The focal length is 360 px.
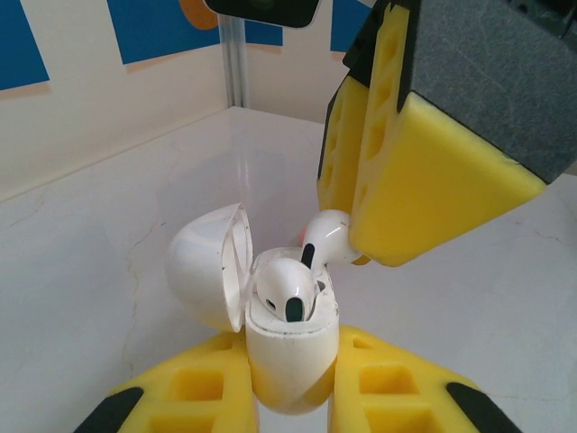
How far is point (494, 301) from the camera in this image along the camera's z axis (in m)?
0.323

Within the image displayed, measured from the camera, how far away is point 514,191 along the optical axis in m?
0.073

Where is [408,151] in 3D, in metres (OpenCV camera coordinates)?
(0.025, -0.014, 0.074)

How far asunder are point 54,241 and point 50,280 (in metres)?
0.070

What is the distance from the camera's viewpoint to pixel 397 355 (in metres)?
0.072

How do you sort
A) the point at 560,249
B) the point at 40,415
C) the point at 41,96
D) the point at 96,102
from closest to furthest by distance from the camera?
the point at 40,415, the point at 560,249, the point at 41,96, the point at 96,102

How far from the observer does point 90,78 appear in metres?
0.561

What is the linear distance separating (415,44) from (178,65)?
2.363ft

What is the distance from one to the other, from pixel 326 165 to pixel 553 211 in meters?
0.445

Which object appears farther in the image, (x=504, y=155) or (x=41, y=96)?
(x=41, y=96)

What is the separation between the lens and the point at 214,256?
70 mm

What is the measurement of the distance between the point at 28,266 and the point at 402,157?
421 mm

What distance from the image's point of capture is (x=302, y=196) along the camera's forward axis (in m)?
0.480

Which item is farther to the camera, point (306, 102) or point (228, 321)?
point (306, 102)

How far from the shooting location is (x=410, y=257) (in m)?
0.089

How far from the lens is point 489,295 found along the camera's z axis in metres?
0.329

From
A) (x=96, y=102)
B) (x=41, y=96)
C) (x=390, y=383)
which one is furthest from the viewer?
(x=96, y=102)

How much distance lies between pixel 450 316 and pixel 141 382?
303mm

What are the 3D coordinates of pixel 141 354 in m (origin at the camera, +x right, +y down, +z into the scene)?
(-0.118, 0.110, 0.281)

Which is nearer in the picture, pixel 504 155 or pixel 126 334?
pixel 504 155

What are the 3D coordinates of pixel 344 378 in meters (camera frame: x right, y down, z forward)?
(0.010, 0.030, 0.065)

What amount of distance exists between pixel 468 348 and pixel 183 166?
455 millimetres

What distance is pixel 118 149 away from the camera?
63.9 centimetres
